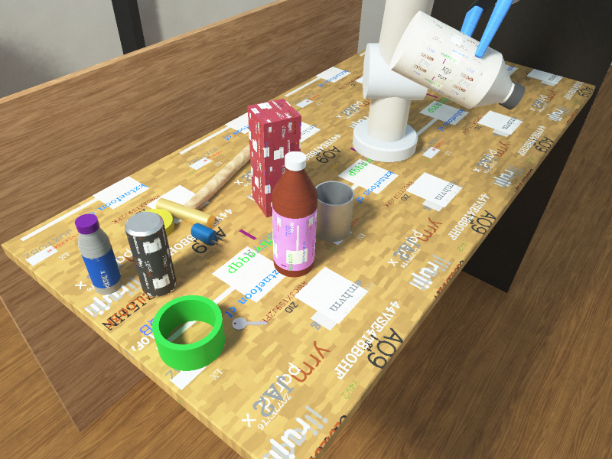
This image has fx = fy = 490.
distance from camera to the bottle seen at [454, 65]?
Roughly 538 mm.
Camera-to-key seen at [243, 323] range?
Roughly 722 mm.
What's the z-distance of pixel [317, 91] from the camera?
Roughly 1305 mm.
Depth of the mug seen at [334, 216] minus depth of pixel [154, 244]?
Roughly 137 mm.
Need depth of the hammer seen at [205, 193] from the camera.
Roughly 921 mm.
Can you see whether pixel [364, 100] or pixel [268, 111] is farther from the camera?
Pixel [364, 100].
Pixel [170, 157] is how far from the camera?
Roughly 1049 mm.
I'd like the distance from the camera to pixel [38, 434].
Roughly 1472 mm.
